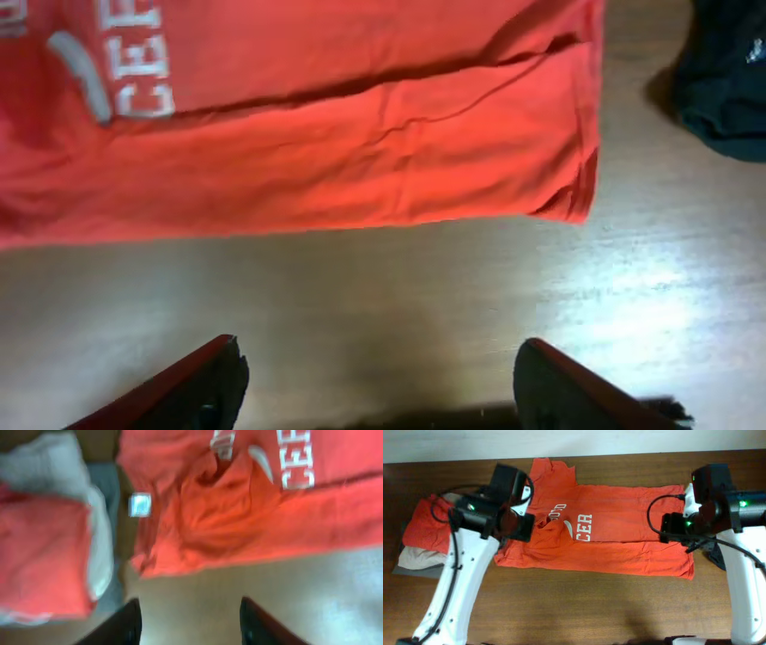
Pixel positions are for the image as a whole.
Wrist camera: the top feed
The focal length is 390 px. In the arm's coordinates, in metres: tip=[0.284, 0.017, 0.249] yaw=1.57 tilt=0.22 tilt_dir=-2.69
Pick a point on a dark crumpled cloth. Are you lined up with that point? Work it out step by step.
Dark crumpled cloth: at (730, 82)
Going straight down, the gripper lands at: (409, 189)
Error right in the image ≈ 0.233 m
Error up in the image ≈ 0.087 m
Image right, in the arm's axes = (cos(yaw), sin(yaw)) = (cos(1.57), sin(1.57)) = (0.001, 1.000)
Image up, in the arm's axes = (-sin(yaw), cos(yaw)) = (-1.000, 0.001)
Move = error right · image right + error up · image up = 0.233 · (0.001, 1.000) + 0.087 · (-1.000, 0.001) = (-0.087, 0.233) m
New position = tip + move = (0.284, 0.017) + (-0.087, 0.233) = (0.197, 0.250) m
Length of the move = √((-0.087)² + 0.233²) = 0.249 m
Lined up (within 0.02 m)? 0.249 ≥ 0.02, so no
